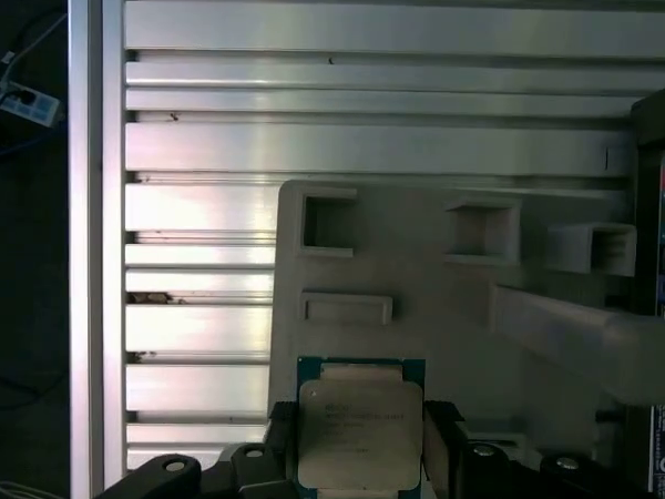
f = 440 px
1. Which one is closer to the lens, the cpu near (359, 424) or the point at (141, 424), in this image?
cpu near (359, 424)
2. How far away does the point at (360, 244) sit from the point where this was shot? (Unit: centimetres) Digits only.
28.3
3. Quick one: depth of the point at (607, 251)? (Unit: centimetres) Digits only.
26.0
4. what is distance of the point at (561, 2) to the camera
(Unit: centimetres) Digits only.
28.9
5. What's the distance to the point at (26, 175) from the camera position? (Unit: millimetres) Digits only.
1084
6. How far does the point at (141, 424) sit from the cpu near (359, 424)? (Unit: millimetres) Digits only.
205
